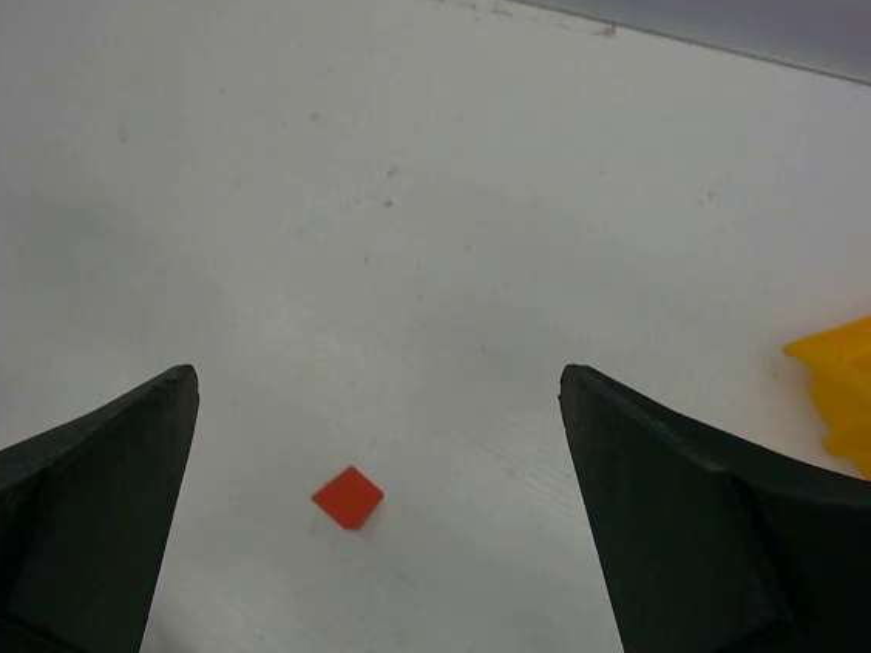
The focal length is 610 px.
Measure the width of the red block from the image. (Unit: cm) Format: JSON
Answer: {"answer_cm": 3.4}
